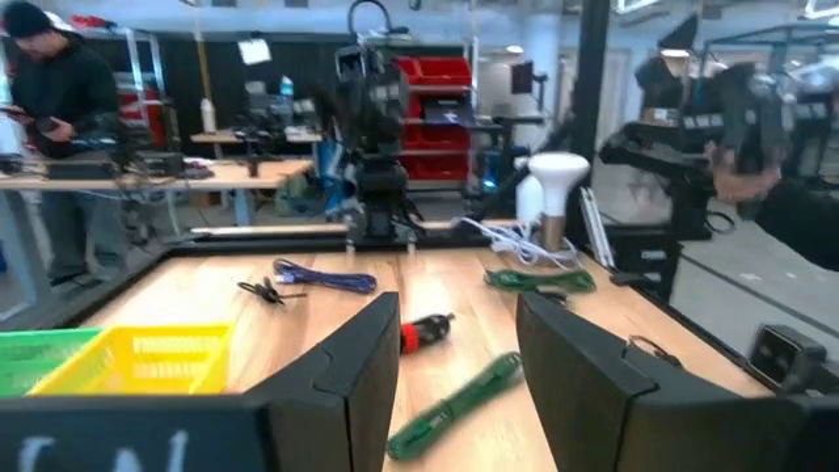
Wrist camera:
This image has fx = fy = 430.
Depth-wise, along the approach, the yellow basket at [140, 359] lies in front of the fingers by 230 mm.
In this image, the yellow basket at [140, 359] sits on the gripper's left.
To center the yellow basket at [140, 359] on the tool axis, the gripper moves 272 mm to the left and 181 mm down.
